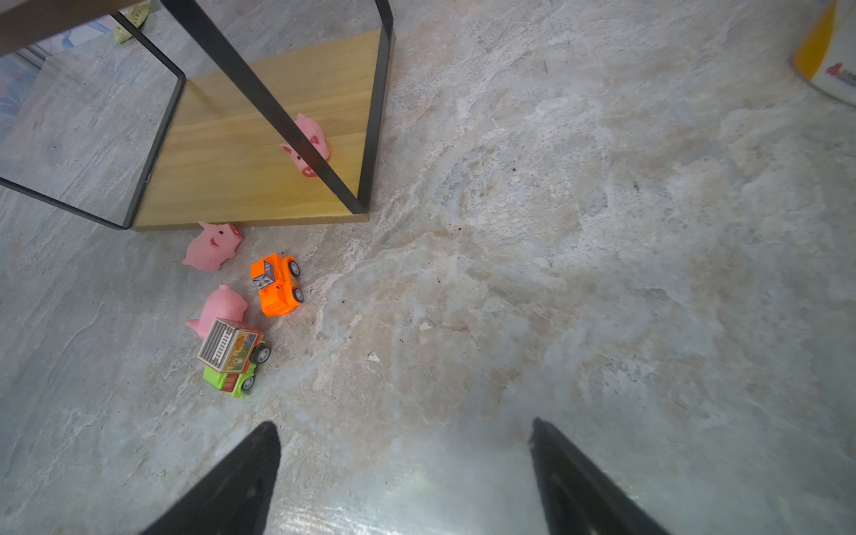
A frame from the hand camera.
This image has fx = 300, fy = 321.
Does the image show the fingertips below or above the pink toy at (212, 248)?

below

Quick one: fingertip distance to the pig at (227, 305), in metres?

0.204

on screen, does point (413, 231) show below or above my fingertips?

above

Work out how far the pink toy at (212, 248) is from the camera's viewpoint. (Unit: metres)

0.263

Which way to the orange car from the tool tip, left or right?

left

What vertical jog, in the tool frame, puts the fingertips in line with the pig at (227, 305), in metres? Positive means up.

-0.047

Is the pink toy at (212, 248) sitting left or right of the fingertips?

left

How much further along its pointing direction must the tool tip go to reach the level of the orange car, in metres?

0.146

